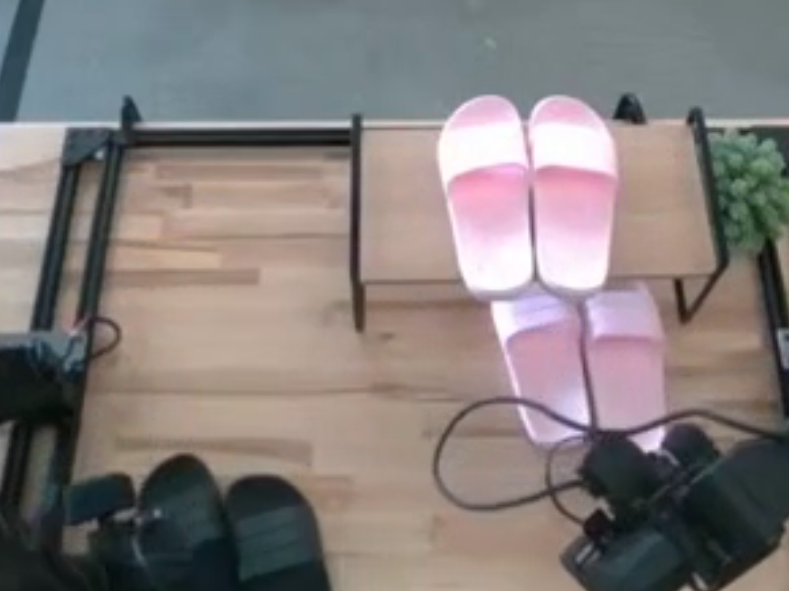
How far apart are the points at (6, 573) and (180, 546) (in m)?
0.173
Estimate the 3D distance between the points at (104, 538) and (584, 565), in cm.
44.8
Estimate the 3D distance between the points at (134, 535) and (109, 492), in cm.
5.7
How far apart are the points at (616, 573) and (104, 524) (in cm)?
47.8
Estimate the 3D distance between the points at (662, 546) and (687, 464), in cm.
15.9
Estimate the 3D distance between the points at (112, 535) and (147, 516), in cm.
7.5
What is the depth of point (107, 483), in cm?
82.4
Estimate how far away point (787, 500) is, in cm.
61.3
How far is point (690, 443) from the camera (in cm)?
80.6
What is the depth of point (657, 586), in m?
0.655
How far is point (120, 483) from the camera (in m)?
0.829
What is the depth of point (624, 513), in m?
0.758
